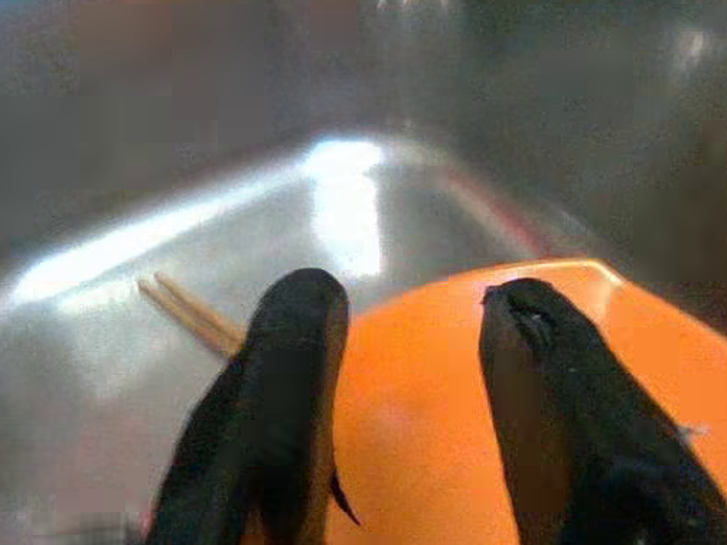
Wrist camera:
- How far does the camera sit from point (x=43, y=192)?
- Around 0.273 m.
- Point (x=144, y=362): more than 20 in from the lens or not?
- No.
